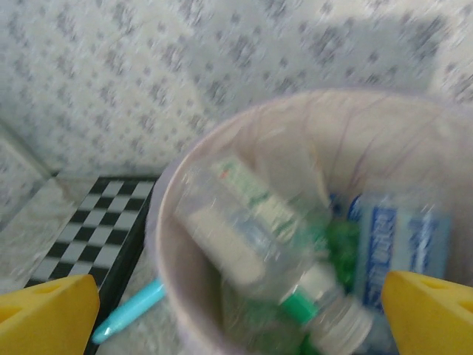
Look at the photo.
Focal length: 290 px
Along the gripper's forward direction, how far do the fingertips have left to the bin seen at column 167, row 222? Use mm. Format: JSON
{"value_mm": 126}
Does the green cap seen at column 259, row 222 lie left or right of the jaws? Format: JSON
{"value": "right"}
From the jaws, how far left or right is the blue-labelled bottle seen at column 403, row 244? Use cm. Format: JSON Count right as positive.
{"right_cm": 11.5}
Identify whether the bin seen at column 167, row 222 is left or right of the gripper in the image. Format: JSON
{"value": "left"}
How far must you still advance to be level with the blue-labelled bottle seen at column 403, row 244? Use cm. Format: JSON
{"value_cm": 9.1}
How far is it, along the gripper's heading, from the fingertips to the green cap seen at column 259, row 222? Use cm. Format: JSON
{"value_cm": 10.3}
